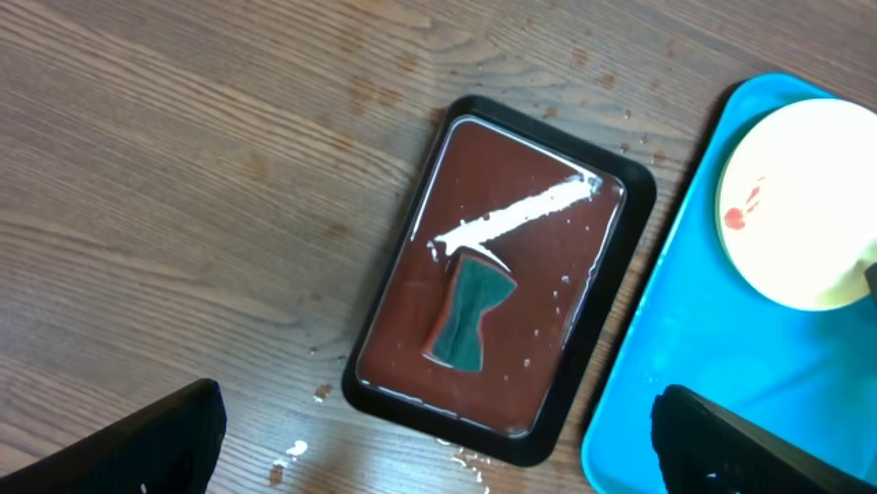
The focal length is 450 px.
> Do we move right or left to line up with the sponge seen at column 483, row 286?
right
> What is the forward (approach-axis) distance from the jaw tips to the sponge seen at column 483, row 286, in mm?
269 millimeters
